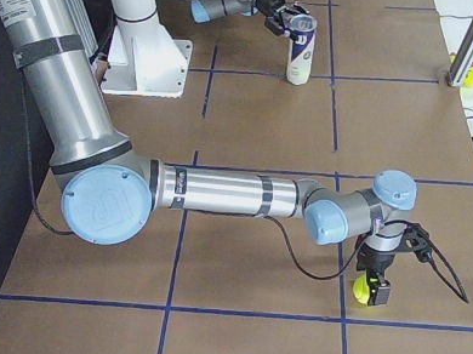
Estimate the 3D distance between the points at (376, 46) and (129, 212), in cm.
123.1
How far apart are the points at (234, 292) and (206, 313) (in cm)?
8.0
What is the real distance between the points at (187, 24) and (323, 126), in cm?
66.7
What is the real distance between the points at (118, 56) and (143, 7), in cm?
25.8
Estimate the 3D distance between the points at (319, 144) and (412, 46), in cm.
57.4
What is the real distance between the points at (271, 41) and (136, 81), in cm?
49.1
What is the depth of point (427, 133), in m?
1.33
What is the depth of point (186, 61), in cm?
146.4
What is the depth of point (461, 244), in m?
1.12
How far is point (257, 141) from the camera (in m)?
1.31
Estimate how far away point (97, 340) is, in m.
0.98
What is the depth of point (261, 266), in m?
1.08
